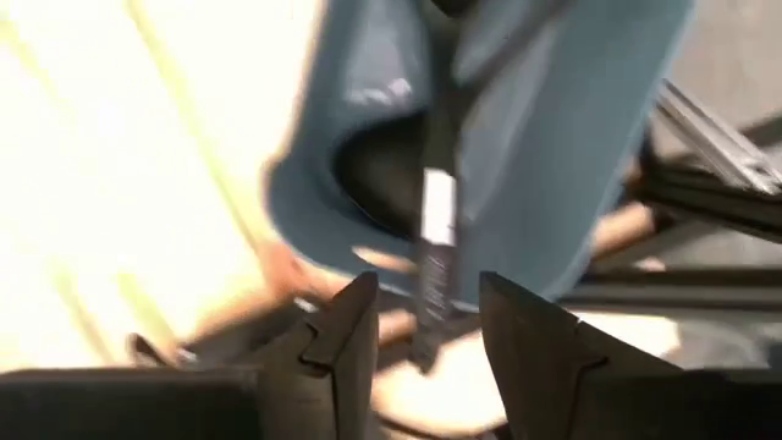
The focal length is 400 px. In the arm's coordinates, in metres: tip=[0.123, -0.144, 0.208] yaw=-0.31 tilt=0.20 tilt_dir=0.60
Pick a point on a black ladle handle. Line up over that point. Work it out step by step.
Black ladle handle: pixel (436, 238)
Spot straight below the gripper: (378, 203)
Error right in the image ≈ 0.024 m
Error up in the image ≈ -0.007 m
Image right, in the arm's axes = (cos(yaw), sin(yaw)) = (cos(-0.31), sin(-0.31)) = (0.952, -0.305)
Image up, in the arm's axes = (-sin(yaw), cos(yaw)) = (0.305, 0.952)
Move = error right * image right + error up * image up = 0.024 * (0.952, -0.305) + (-0.007) * (0.305, 0.952) = (0.021, -0.014) m
New position = tip + move = (0.123, -0.144) + (0.021, -0.014) = (0.144, -0.158) m
Distance to move = sqrt(0.021^2 + (-0.014)^2) = 0.025 m
Lined up before the move (within 0.02 m)? 0.025 >= 0.02, so no
